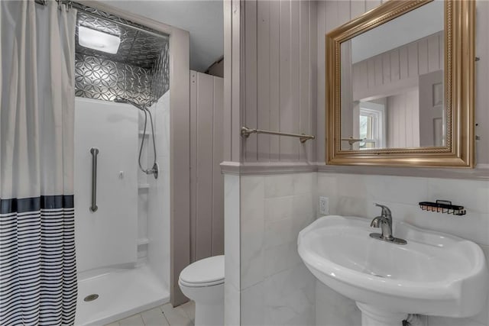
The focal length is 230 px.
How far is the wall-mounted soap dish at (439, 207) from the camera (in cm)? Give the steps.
Opposite edges: (418, 203), (466, 210)
Actual size: about 18.1 cm
Size in pixels = sqrt((466 - 418)^2 + (210 - 203)^2) = 49 px
Distance = focal length * actual size / size in pixels = 230 * 18.1 / 49 = 85.0 cm
